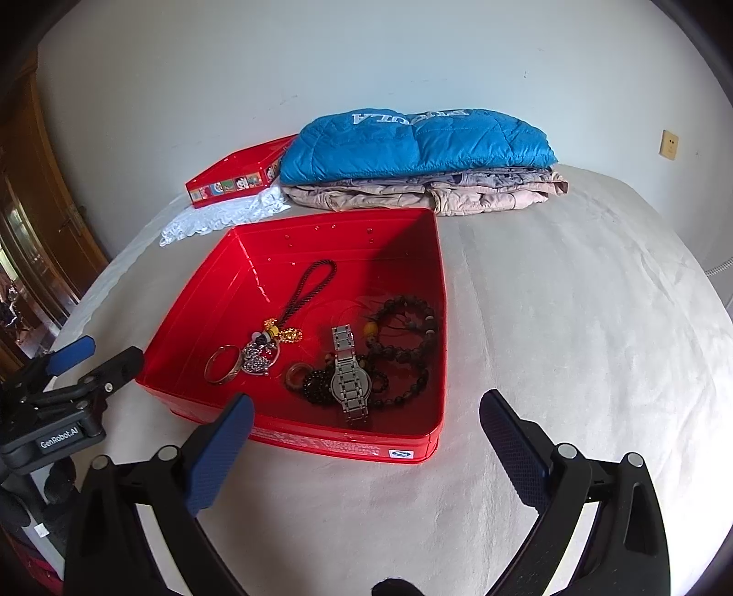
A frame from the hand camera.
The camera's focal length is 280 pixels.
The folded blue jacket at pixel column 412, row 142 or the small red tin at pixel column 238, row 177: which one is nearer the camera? the folded blue jacket
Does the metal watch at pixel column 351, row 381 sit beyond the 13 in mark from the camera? no
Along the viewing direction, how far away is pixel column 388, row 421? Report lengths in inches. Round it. roughly 8 in
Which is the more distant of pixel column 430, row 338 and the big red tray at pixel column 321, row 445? pixel column 430, row 338
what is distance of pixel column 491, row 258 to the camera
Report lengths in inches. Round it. roughly 12 in
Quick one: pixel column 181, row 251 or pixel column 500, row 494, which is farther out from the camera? pixel column 181, row 251
